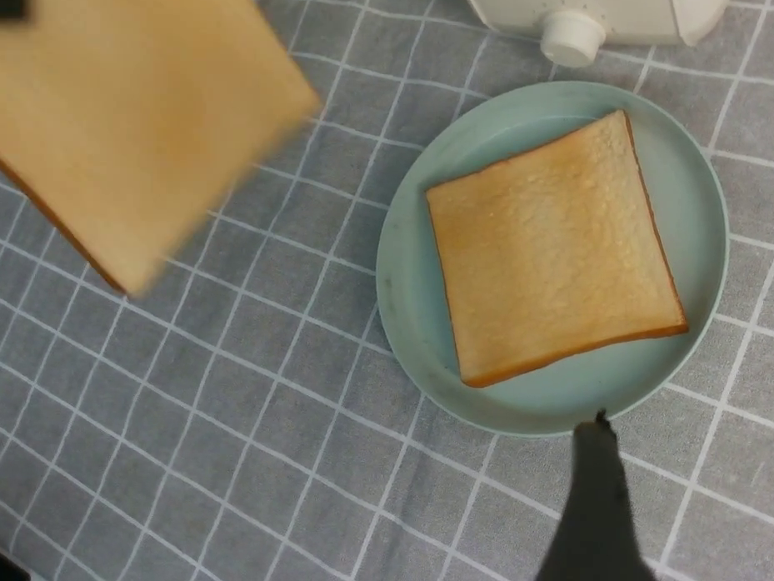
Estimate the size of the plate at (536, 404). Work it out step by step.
Physical size ≈ 18.8 cm
Edge pixels: (421, 389), (682, 128)
Size in the image = √((682 − 421)² + (389 − 128)²) = 369 px
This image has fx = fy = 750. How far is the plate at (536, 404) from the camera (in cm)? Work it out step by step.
Depth = focal length × physical size / size in the image = 750 × 18.8 / 369 = 38.2 cm
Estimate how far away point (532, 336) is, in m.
0.375
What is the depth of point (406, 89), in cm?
47.3
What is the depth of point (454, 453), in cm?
40.0
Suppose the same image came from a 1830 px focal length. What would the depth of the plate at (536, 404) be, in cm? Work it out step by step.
Depth = focal length × physical size / size in the image = 1830 × 18.8 / 369 = 93.2 cm
